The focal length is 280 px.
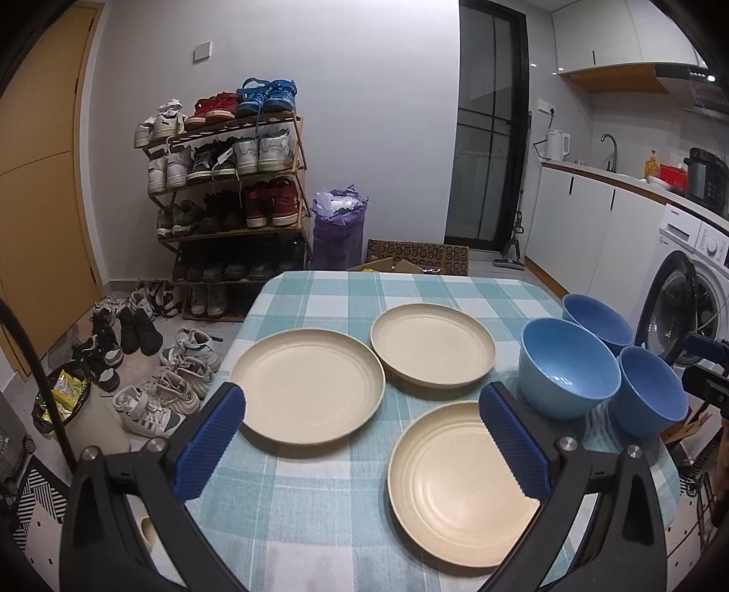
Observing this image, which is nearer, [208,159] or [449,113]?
[208,159]

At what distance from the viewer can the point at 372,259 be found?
1265mm

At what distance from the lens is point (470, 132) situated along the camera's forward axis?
5.154 ft

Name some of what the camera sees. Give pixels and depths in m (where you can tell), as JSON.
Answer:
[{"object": "shoe rack", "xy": [228, 191], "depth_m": 1.025}, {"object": "washing machine", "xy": [688, 292]}, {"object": "purple bag", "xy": [340, 228], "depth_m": 0.921}]

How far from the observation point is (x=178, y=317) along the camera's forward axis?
1198 mm

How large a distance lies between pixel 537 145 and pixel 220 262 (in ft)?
7.22

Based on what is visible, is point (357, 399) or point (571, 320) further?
point (571, 320)

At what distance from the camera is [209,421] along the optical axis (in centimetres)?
7.6

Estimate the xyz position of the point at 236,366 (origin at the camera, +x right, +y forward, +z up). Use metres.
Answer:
(-0.167, 0.339, -0.085)

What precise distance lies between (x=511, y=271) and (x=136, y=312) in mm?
2401

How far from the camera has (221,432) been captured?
82 mm

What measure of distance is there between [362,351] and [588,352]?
1.156 ft

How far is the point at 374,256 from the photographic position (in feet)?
4.13

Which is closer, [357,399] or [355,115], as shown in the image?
[357,399]

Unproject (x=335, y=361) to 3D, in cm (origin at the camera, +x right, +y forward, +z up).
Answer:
(-3.9, 38.9, -8.3)

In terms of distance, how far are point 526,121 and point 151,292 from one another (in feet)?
8.57

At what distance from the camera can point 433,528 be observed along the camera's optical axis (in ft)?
0.62

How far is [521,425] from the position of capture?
0.07 metres
